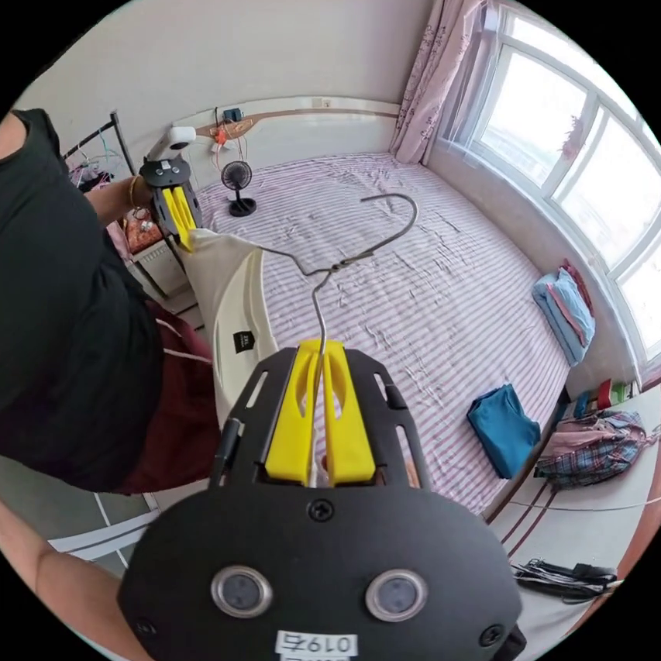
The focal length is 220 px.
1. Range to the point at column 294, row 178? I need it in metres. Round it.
The point at column 294, row 178 sits about 1.29 m away.
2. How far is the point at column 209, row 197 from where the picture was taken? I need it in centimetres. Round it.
112 cm, roughly.
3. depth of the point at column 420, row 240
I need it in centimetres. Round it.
Estimated at 112 cm.
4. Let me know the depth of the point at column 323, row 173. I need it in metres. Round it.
Looks like 1.35 m.
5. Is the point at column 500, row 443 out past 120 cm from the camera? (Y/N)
N
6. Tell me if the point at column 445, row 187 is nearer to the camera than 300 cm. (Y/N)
Y
